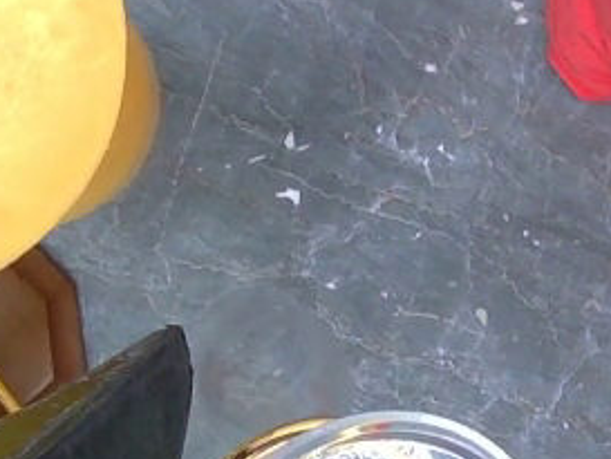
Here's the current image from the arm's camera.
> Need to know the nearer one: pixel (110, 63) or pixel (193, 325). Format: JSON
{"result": "pixel (110, 63)"}
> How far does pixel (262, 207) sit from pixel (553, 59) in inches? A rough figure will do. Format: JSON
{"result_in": 6}
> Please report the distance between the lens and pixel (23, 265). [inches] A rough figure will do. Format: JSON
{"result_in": 15}
